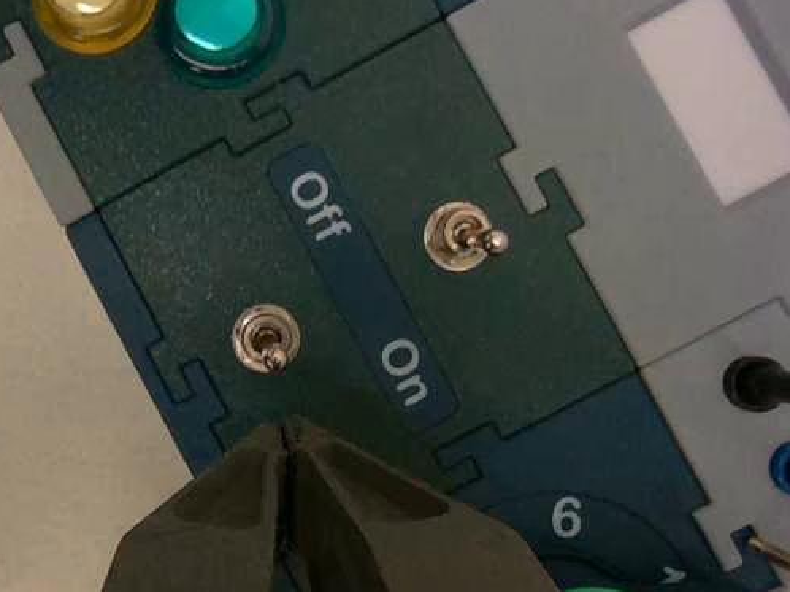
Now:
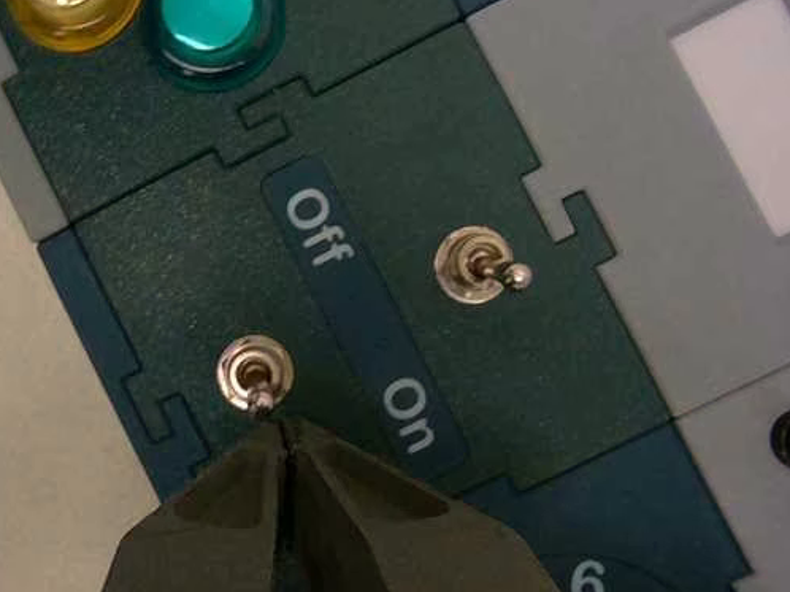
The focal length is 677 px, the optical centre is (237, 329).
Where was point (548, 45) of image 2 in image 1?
[519, 39]
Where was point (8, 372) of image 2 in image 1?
[42, 344]
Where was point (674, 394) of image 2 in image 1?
[638, 346]
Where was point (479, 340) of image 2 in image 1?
[465, 303]
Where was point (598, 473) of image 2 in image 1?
[573, 419]
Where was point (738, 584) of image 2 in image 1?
[698, 514]
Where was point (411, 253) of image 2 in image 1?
[403, 227]
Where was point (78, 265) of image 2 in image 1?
[104, 246]
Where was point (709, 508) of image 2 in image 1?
[672, 447]
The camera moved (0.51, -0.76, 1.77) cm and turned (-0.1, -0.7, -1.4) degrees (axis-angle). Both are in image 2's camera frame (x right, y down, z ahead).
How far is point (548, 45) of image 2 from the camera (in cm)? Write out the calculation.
Match in image 1: (519, 39)
Lens distortion: small
With the camera's turn undone = (519, 39) rotated by (0.1, 0.7, 1.4) degrees = (536, 43)
Shift in x = 536 − 548 = -12 px
Pixels from centre = 536 − 237 = 299 px
Depth = (focal length × move right − pixels from centre × move ahead) ÷ shift = (677 × 0.51 − 299 × 1.77) ÷ (-12) = (345.27 − 529.23) ÷ (-12) = -183.96 ÷ (-12) = 15.3 cm
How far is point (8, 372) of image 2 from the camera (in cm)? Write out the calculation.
Match in image 1: (42, 344)
Lens distortion: small
With the camera's turn undone = (42, 344) rotated by (0.1, 0.7, 1.4) degrees = (51, 338)
Shift in x = 51 − 8 = 43 px
Pixels from centre = 51 − 237 = -186 px
Depth = (focal length × move right − pixels from centre × move ahead) ÷ shift = (677 × 0.51 − (-186) × 1.77) ÷ 43 = (345.27 − (-329.22)) ÷ 43 = 674.49 ÷ 43 = 15.7 cm
